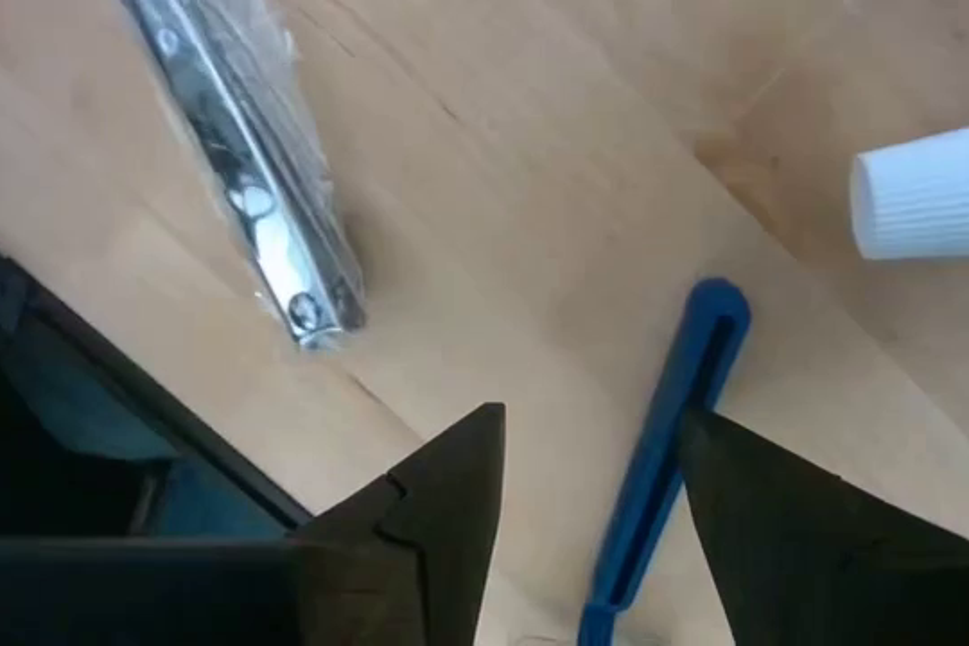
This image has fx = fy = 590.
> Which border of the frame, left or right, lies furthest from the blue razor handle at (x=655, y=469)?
Left.
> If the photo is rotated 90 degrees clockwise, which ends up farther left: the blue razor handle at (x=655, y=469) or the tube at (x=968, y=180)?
The blue razor handle.
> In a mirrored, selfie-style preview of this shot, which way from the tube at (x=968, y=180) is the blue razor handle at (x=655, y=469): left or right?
Right.
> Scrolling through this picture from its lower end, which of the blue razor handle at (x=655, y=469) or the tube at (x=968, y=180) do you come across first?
The blue razor handle.
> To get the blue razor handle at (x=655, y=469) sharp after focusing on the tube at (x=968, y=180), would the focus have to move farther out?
Yes.
